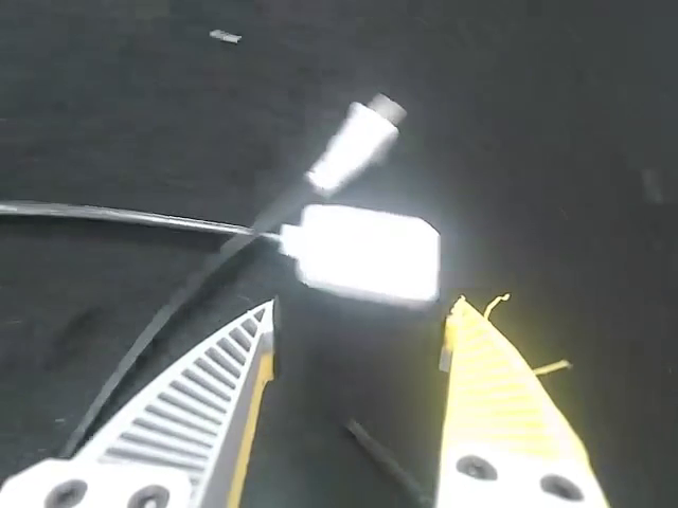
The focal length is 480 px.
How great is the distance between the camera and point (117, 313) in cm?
17.0

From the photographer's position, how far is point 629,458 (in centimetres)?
20.2

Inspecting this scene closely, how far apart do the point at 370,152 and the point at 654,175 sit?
16.4 centimetres

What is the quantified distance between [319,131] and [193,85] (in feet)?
0.185

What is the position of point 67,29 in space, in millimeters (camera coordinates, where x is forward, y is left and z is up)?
(199, 107, 90)

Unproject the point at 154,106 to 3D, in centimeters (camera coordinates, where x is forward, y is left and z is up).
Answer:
(19.7, 7.0, 5.7)

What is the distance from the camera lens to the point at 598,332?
8.56 inches

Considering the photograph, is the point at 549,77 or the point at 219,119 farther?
the point at 549,77

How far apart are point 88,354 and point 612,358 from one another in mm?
214

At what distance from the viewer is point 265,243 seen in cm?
18.9

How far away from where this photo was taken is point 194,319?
0.175 meters

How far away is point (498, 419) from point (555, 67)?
0.240 meters

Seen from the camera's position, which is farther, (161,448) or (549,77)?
(549,77)

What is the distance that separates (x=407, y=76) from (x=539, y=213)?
0.300 ft

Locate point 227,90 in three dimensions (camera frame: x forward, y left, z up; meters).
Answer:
(0.207, 0.043, 0.067)

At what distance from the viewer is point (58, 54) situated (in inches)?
7.66

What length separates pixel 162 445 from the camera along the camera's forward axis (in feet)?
0.266

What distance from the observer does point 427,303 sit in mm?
198

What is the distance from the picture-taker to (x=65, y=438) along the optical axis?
15.4cm

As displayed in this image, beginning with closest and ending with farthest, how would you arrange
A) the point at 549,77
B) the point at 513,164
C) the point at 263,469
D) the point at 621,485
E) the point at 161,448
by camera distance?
the point at 161,448 → the point at 263,469 → the point at 621,485 → the point at 513,164 → the point at 549,77

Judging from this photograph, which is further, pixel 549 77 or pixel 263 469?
pixel 549 77

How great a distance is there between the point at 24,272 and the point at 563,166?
24.1cm

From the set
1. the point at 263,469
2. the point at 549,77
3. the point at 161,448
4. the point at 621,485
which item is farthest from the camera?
the point at 549,77
